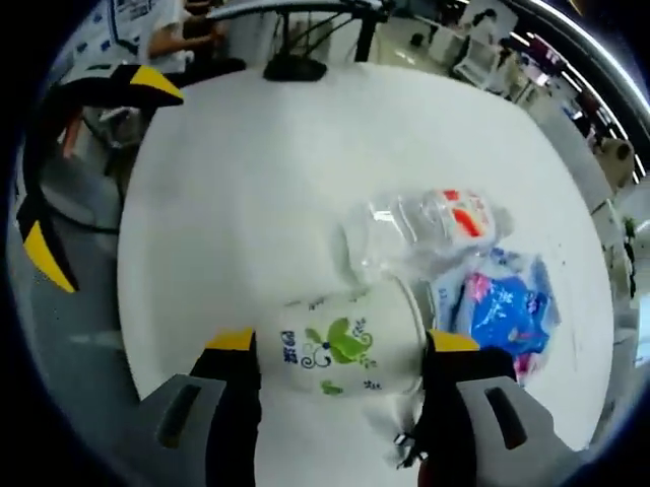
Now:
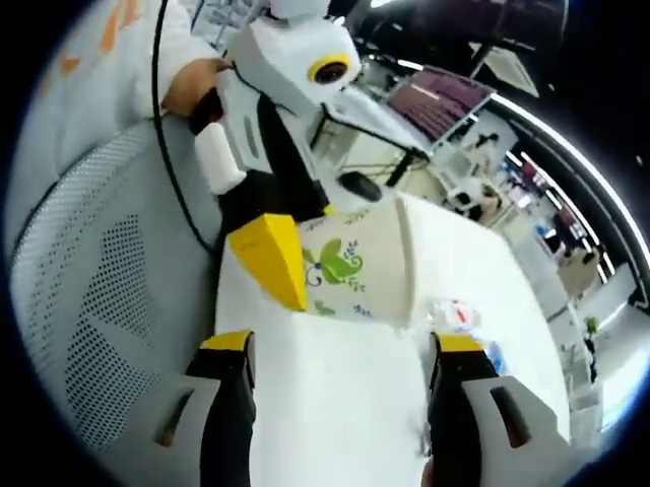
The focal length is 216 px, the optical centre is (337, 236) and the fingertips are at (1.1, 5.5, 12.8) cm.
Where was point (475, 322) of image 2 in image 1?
[501, 227]
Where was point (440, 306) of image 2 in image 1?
[428, 207]
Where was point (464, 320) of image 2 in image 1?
[475, 231]
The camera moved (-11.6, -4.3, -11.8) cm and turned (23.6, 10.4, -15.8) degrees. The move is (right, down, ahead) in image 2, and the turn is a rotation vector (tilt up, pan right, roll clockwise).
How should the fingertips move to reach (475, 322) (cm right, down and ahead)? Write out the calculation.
Same point in image 1: (501, 227)
Lens distortion: too large to triangulate
Estimated depth ≈ 27.3 cm
Right of the camera ≈ 22.2 cm
Down from the camera ≈ 13.7 cm
Offset = (right, down, depth) − fingertips = (22.2, 13.7, 27.3) − (1.1, 5.5, 12.8) = (21.1, 8.2, 14.5) cm
Would the fingertips close on that exact spot? no
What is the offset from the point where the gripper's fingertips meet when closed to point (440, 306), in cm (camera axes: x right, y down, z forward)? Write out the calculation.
Same point in image 1: (428, 207)
Lens distortion: too large to triangulate
Estimated depth ≈ 27.3 cm
Right of the camera ≈ 14.8 cm
Down from the camera ≈ 10.1 cm
Offset = (right, down, depth) − fingertips = (14.8, 10.1, 27.3) − (1.1, 5.5, 12.8) = (13.7, 4.6, 14.5) cm
Would the fingertips close on that exact spot? no
